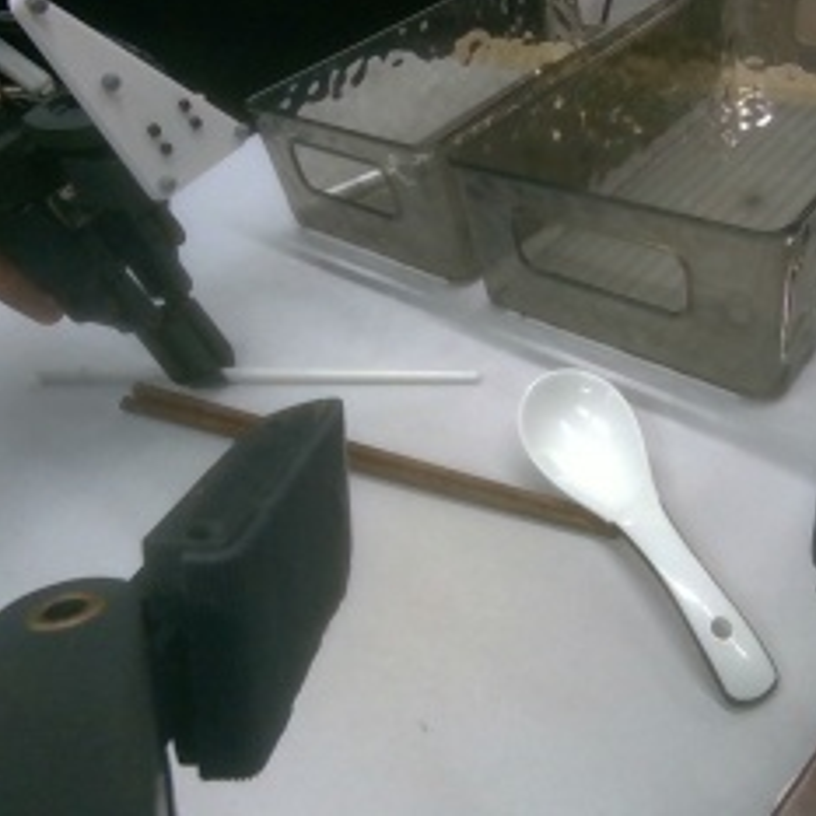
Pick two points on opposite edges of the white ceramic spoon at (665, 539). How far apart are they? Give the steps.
Physical span: about 13.2 cm
Edges: (537, 379), (776, 677)
Span in the image = sqrt((776 - 537)^2 + (677 - 379)^2) = 382 px
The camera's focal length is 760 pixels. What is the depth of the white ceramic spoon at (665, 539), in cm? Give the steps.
Depth = focal length * physical span / span in the image = 760 * 13.2 / 382 = 26.3 cm
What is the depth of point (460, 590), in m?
0.258
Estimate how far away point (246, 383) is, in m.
0.365
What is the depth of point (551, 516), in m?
0.270
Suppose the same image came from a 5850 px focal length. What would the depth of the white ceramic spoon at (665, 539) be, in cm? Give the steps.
Depth = focal length * physical span / span in the image = 5850 * 13.2 / 382 = 202.1 cm
